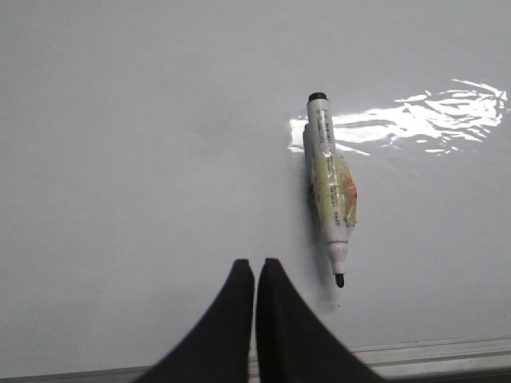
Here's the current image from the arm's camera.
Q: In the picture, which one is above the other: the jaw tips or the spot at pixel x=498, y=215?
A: The spot at pixel x=498, y=215 appears above the jaw tips in the picture.
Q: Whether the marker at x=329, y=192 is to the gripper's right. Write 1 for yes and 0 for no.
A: 1
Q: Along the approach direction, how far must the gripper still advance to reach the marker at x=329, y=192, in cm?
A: The marker at x=329, y=192 is 12.6 cm ahead.
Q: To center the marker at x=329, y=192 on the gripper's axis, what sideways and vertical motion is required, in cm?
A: It's 4.7 cm right and 2.3 cm down in the gripper's frame.
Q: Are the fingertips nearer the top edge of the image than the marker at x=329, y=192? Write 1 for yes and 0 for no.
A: 0.
